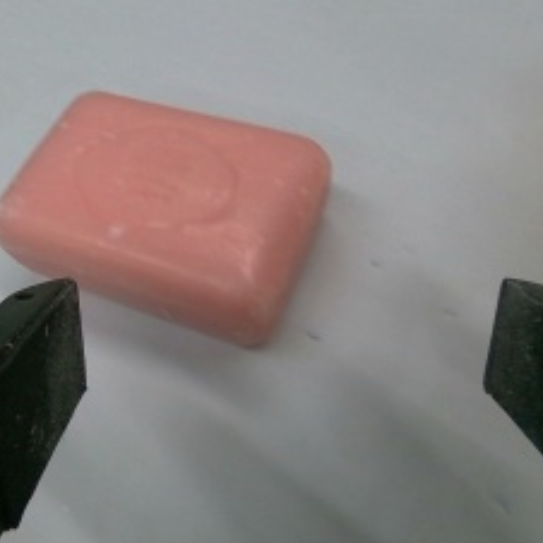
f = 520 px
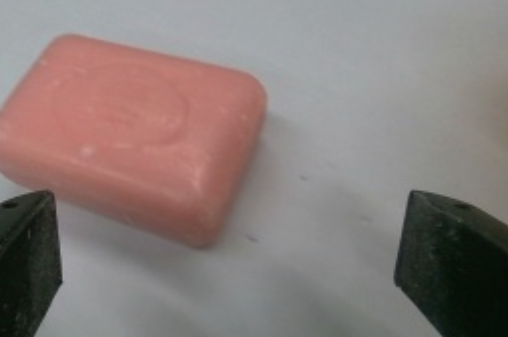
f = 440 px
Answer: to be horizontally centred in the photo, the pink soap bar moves right.
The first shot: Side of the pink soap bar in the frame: left.
